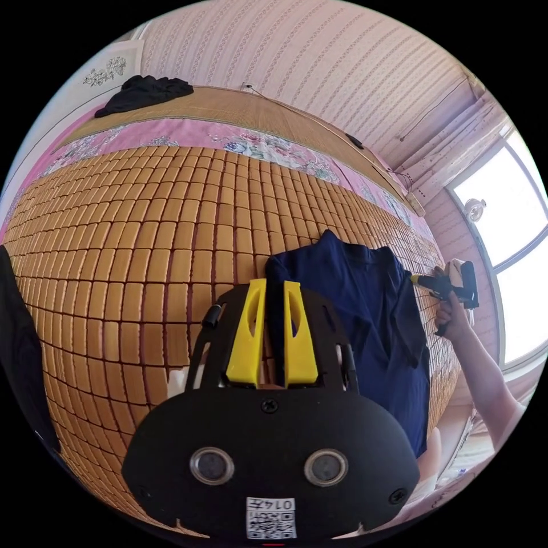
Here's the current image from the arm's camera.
pixel (289, 258) to pixel (350, 271) straight line (cm) ... 11.7
pixel (295, 188) to pixel (190, 292) straight line (cm) ... 28.9
pixel (301, 176) to pixel (190, 256) straight line (cm) ... 32.6
camera range to pixel (350, 271) (cm) ... 26.1
pixel (294, 201) distance from lens (cm) ... 28.6
